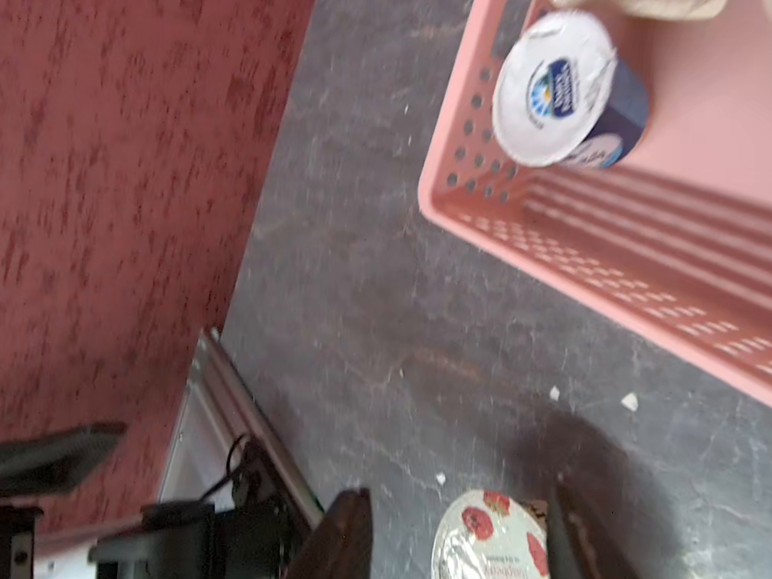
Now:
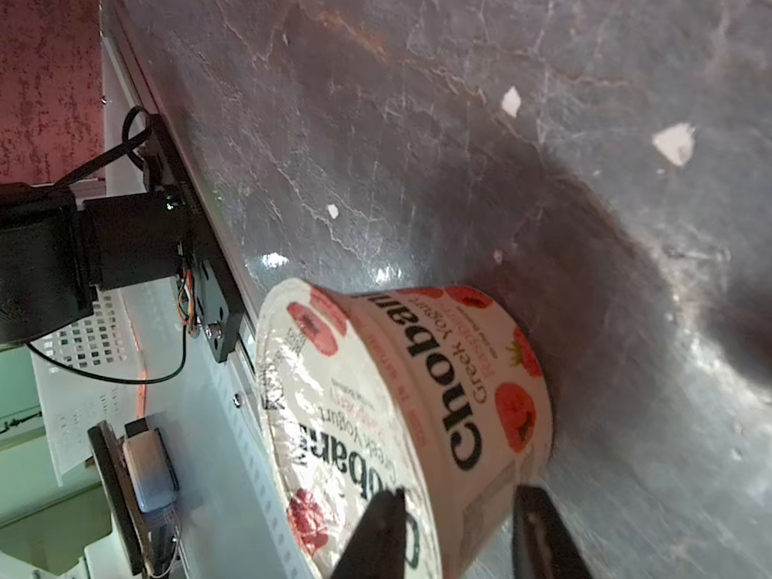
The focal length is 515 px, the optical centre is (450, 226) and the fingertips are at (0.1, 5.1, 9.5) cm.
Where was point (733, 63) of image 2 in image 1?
[642, 368]
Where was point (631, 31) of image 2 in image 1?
[602, 359]
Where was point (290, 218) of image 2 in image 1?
[400, 493]
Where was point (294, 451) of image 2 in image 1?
out of view
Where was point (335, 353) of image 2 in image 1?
[492, 535]
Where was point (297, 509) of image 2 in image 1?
out of view
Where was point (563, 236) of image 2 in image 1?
[592, 455]
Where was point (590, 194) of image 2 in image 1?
[601, 431]
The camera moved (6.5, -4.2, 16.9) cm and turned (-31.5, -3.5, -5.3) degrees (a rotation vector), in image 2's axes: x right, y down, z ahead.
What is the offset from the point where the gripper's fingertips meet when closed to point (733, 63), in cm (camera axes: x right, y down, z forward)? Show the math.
Same point in image 1: (642, 368)
Lens distortion: small, but non-square pixels can throw off triangulation
Depth ≈ 10.1 cm
Right of the camera ≈ 5.6 cm
Down from the camera ≈ -3.0 cm
From the fingertips = (right, down, depth) - fingertips = (5.6, -3.0, 10.1) - (0.1, 5.1, 9.5) = (5.5, -8.1, 0.6) cm
Between the fingers? no
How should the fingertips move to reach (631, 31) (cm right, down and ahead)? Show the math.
Same point in image 1: (602, 359)
Lens distortion: small, but non-square pixels can throw off triangulation
Depth ≈ 11.6 cm
Right of the camera ≈ 4.1 cm
Down from the camera ≈ -4.1 cm
From the fingertips = (right, down, depth) - fingertips = (4.1, -4.1, 11.6) - (0.1, 5.1, 9.5) = (4.0, -9.2, 2.1) cm
Between the fingers? no
